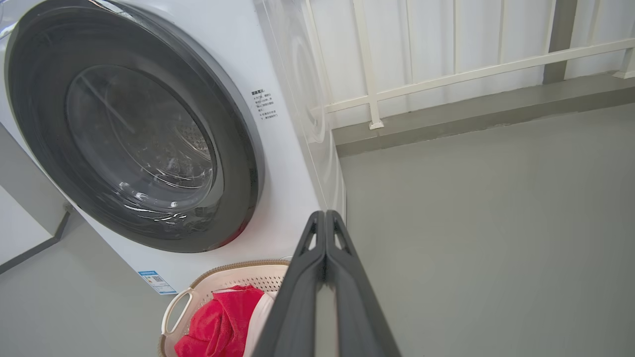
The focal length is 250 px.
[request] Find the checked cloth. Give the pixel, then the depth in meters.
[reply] Not found.
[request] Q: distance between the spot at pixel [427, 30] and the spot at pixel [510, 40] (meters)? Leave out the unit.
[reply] 0.388
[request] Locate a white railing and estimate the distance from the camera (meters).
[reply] [446, 74], 1.185 metres
